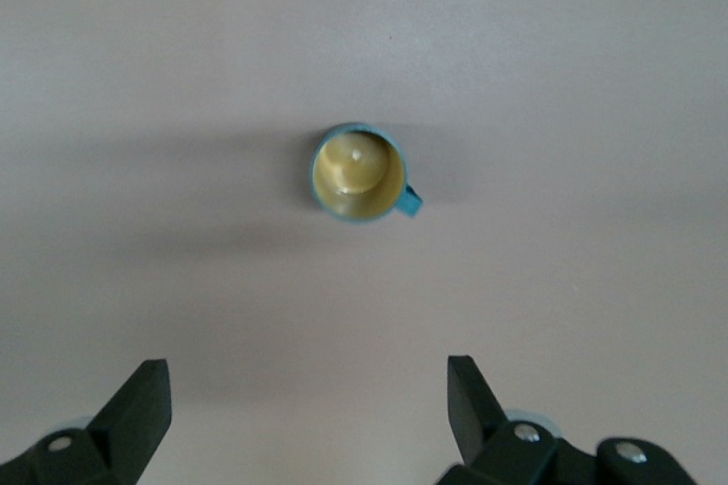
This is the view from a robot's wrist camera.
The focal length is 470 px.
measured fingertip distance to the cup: 0.339 m
